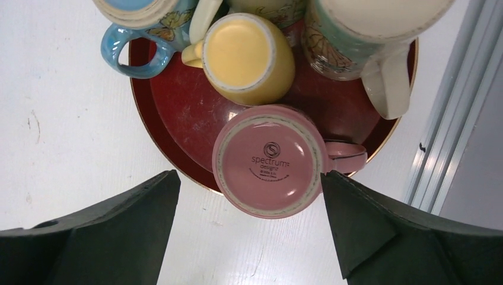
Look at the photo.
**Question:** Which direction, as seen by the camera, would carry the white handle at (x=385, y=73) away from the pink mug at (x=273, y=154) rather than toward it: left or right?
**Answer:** right

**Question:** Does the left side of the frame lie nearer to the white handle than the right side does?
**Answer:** no

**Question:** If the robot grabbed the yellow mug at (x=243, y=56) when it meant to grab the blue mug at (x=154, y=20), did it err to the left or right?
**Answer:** right

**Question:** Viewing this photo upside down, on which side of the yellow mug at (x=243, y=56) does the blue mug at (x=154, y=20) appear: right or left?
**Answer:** right

